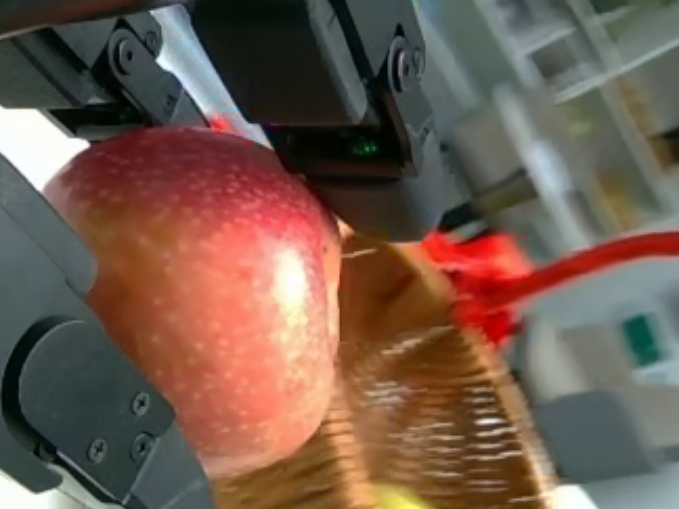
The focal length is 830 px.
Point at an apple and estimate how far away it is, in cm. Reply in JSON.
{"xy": [218, 256], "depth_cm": 13.8}
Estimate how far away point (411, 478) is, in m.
0.358
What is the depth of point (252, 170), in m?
0.154
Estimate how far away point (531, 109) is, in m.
3.323
